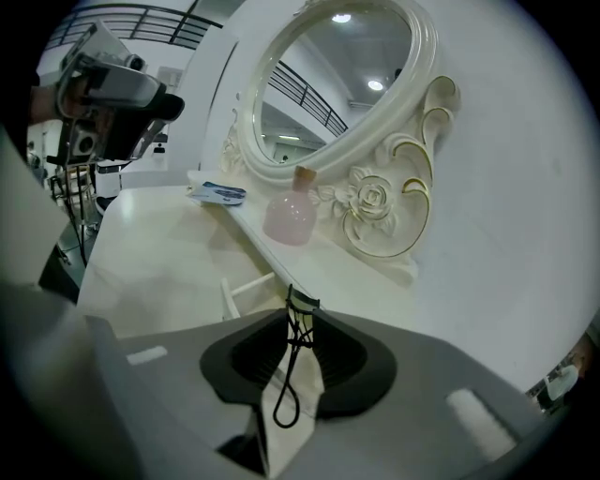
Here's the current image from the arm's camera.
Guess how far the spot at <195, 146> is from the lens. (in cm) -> The spot at <195, 146> sits about 79.0 cm away.
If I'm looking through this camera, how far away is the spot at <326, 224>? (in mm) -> It's 256 mm away.
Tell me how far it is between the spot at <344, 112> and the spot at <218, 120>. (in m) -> I get 4.649 m.
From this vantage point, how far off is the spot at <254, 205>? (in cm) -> Its depth is about 29.1 cm.
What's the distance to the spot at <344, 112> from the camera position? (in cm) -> Maybe 339.8 cm.
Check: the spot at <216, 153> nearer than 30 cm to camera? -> Nope.
